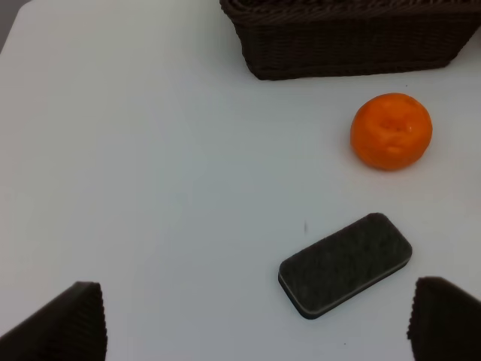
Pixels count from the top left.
- Does the dark eraser at pixel [346, 263] lie left or right of the jaws?
- right
- Q: lateral offset of the wrinkled orange at pixel [391, 131] from the end effector's fingertips.
- 13.3 cm right
- How much does the wrist need to advance for the fingertips to be even with the dark eraser at pixel [346, 263]?
- approximately 22.0 cm
- What forward advance puts the fingertips level with the wrinkled orange at pixel [391, 131]?
- approximately 30.2 cm
